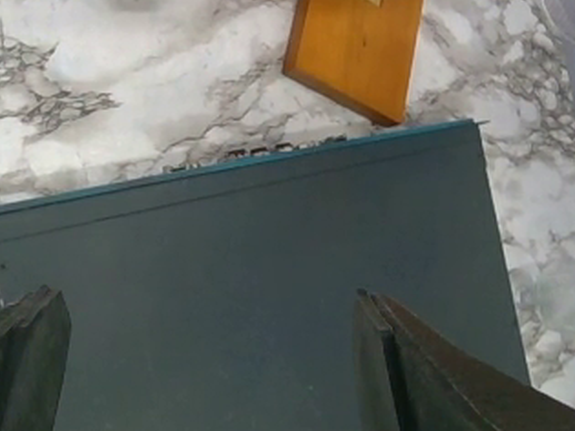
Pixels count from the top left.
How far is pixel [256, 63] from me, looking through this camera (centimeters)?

57.4

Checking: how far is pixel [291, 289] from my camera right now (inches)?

20.4

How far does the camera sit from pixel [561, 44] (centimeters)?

82.9

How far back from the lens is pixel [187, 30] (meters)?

0.540

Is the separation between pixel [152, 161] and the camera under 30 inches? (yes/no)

yes

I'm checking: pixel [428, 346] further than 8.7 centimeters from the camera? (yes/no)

yes

